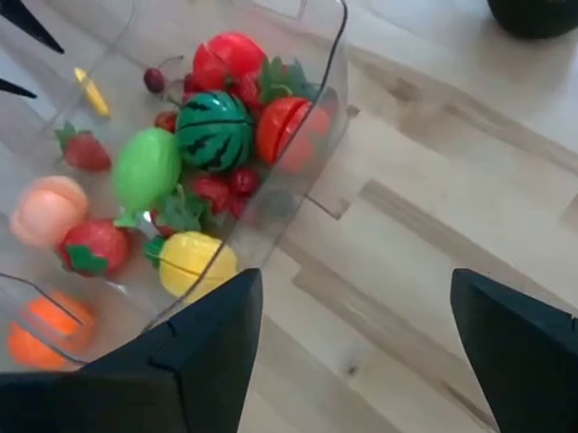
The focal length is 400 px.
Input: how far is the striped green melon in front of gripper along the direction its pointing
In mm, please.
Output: The axial distance from the jaws to the striped green melon is 192 millimetres.
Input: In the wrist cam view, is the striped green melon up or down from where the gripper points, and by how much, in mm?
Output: Looking through the wrist camera, the vertical separation between the gripper's forward line and the striped green melon is 16 millimetres up.
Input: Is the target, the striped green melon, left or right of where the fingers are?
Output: Relative to the end effector, the striped green melon falls on the left.
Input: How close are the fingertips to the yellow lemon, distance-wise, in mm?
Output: The separation between the fingertips and the yellow lemon measures 183 millimetres.
